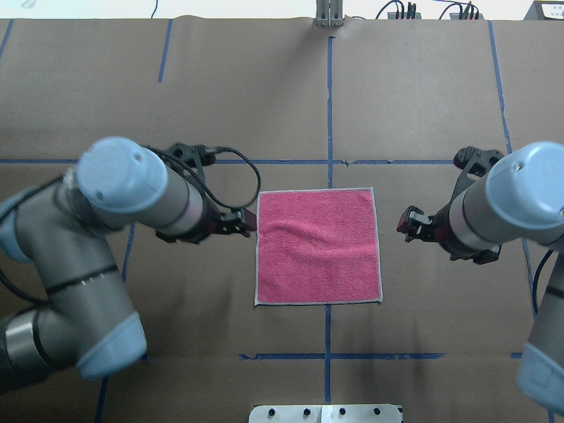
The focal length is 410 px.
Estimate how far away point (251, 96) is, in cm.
95.6
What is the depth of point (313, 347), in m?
0.764
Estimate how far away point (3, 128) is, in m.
0.920
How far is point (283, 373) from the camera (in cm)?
74.4
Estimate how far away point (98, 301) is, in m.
0.448
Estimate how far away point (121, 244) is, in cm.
82.6
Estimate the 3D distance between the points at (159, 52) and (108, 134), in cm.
23.9
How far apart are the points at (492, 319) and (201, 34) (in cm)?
93.7
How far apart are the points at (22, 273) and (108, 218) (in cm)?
52.5
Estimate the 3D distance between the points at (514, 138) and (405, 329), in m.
0.495
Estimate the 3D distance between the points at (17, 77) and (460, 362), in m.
1.172
